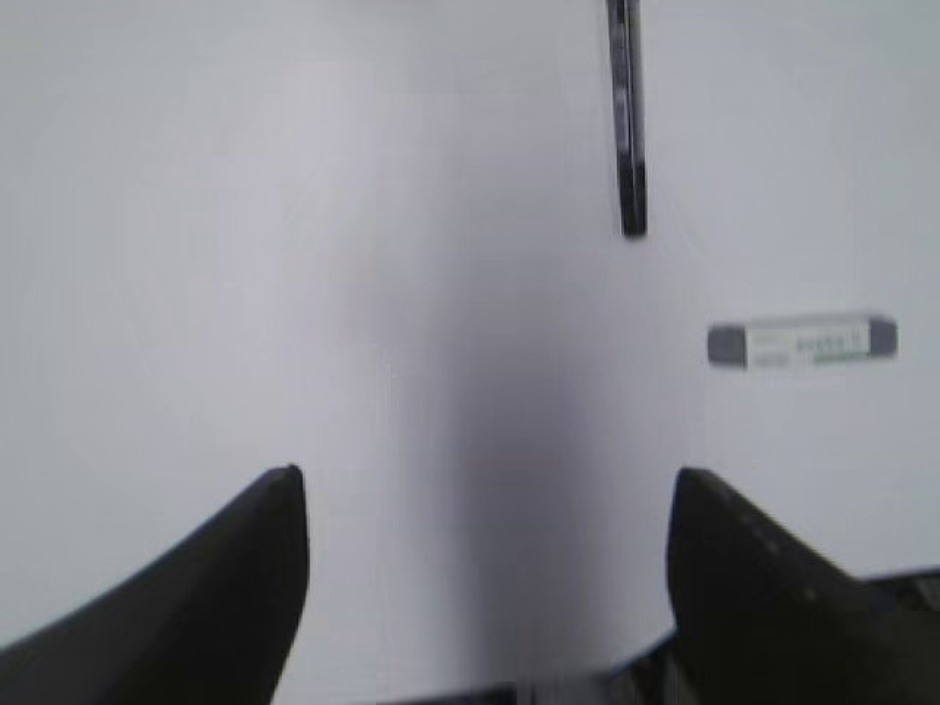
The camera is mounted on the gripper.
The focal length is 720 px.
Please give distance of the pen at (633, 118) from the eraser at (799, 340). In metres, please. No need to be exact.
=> 0.10 metres.
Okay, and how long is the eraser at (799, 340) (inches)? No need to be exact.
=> 3 inches.
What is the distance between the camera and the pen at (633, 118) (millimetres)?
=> 244 millimetres.
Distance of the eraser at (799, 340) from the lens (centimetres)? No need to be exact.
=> 26 centimetres.
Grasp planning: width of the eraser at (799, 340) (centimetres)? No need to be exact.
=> 2 centimetres.
